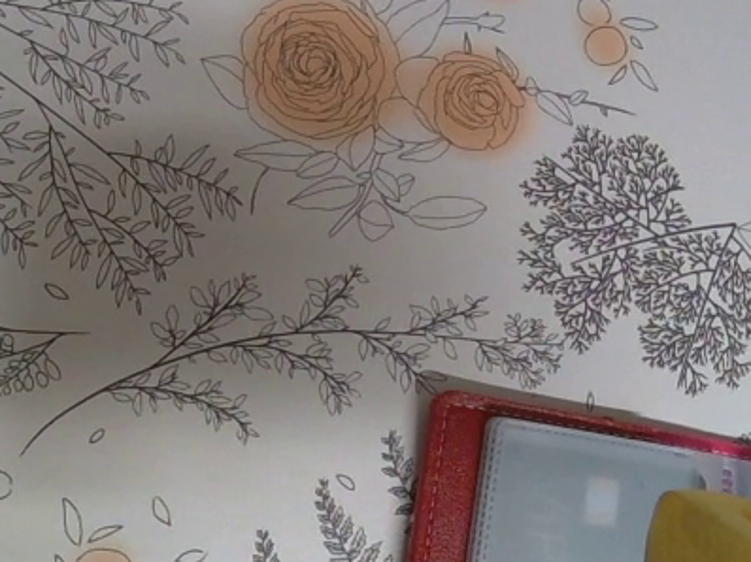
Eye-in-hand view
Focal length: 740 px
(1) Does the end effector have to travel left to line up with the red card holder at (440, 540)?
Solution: no
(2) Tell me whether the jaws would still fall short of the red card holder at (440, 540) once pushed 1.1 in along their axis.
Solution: yes
